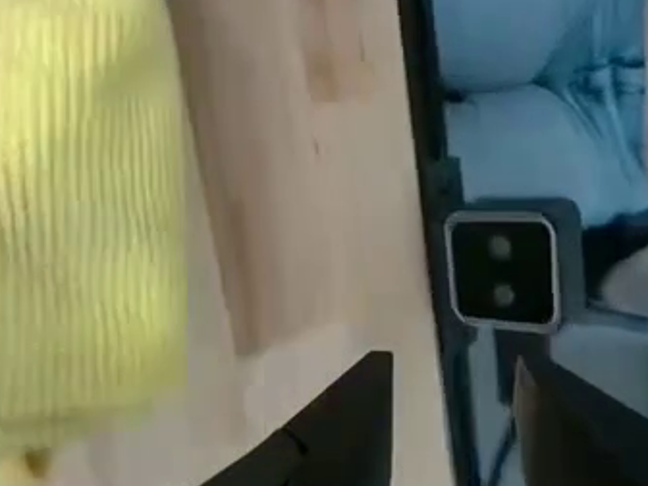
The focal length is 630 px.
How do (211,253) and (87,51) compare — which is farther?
(211,253)

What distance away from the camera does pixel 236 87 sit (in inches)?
7.21

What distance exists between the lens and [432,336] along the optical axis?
257mm

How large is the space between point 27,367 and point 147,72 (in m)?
0.072

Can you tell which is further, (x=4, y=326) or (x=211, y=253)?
(x=211, y=253)

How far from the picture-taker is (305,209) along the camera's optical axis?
20.4 cm

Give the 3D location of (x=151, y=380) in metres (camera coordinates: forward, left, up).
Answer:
(0.158, 0.042, -0.034)

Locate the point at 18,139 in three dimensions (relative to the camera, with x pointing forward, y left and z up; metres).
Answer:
(0.137, 0.061, 0.021)

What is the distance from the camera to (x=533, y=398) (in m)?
0.088

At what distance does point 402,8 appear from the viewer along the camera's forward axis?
0.235 metres

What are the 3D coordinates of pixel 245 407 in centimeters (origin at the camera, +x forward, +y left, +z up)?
(19.0, 2.3, -5.0)

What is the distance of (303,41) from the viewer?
0.201 metres

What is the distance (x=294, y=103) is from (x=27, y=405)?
11.2 cm

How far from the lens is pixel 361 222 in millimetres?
224

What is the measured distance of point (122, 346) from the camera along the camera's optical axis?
15.4 cm

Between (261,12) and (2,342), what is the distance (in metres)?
0.113

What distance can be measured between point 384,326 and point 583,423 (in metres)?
0.163

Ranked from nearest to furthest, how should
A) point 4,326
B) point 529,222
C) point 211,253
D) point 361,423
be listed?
point 361,423 < point 4,326 < point 211,253 < point 529,222

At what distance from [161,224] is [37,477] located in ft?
0.206

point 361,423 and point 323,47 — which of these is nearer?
point 361,423

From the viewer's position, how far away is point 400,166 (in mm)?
238

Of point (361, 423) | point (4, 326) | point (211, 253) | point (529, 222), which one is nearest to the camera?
point (361, 423)

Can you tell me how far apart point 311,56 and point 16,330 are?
4.66 inches
